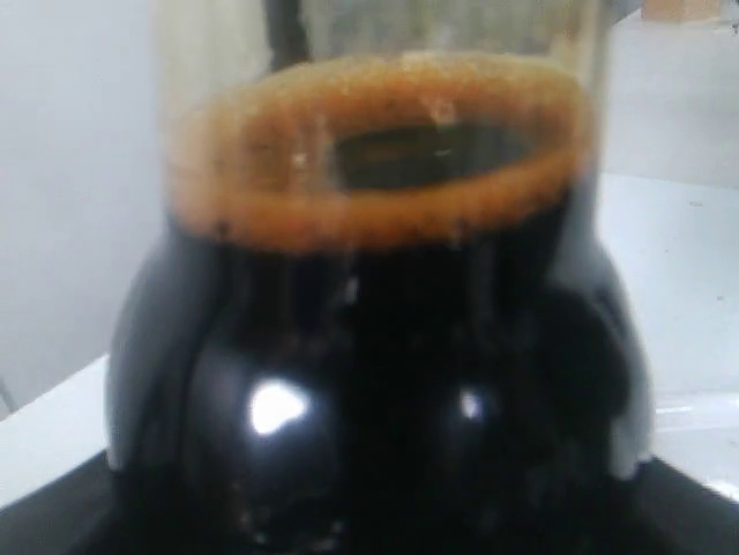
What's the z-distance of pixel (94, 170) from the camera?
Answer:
79.9cm
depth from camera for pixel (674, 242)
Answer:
52.9cm
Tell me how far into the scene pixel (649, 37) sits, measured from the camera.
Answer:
118.9cm
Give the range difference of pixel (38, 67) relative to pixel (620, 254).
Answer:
19.9cm
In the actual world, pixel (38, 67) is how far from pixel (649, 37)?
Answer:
112.2cm
